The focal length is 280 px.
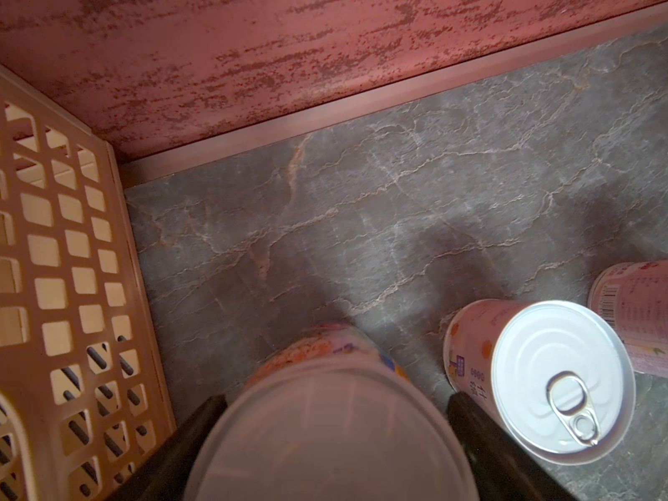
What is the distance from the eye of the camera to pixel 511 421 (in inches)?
5.55

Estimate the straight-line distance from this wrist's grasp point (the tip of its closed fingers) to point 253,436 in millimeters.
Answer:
41

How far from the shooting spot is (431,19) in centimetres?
20.7

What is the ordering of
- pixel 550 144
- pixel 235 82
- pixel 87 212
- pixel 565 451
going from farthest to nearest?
pixel 550 144 > pixel 235 82 > pixel 87 212 > pixel 565 451

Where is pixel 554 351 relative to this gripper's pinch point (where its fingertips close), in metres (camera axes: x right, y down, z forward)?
(0.113, 0.000, 0.049)

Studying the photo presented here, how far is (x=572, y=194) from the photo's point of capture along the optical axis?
222 millimetres

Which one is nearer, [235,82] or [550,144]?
[235,82]

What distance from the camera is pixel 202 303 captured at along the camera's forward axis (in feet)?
0.679

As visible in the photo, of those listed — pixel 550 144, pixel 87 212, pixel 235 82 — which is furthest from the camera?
pixel 550 144

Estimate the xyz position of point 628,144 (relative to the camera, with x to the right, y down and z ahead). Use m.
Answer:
(0.244, -0.082, 0.228)

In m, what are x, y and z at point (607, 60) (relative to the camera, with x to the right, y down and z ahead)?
(0.239, -0.155, 0.240)

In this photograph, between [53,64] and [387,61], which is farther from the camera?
[387,61]

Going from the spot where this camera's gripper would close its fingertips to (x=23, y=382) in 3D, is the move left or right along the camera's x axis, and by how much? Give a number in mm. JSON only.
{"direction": "left", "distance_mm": 126}

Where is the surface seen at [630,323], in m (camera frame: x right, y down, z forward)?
(0.191, 0.044, 0.178)

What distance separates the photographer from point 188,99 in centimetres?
20.6

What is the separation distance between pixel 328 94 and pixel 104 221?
193 millimetres

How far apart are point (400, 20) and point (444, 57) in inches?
2.90

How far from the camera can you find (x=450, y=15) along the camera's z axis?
209 millimetres

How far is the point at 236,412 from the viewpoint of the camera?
6.3 cm

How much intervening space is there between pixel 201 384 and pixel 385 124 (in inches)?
9.08

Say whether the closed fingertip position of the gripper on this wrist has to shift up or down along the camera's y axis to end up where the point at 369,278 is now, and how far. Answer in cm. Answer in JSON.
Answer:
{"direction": "up", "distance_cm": 3.0}

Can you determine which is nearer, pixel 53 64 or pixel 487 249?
pixel 53 64

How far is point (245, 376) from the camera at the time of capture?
200mm

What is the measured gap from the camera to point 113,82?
6.91 inches

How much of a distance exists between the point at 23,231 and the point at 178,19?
5.03 inches

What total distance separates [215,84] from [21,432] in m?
0.202

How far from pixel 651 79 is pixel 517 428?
303 mm
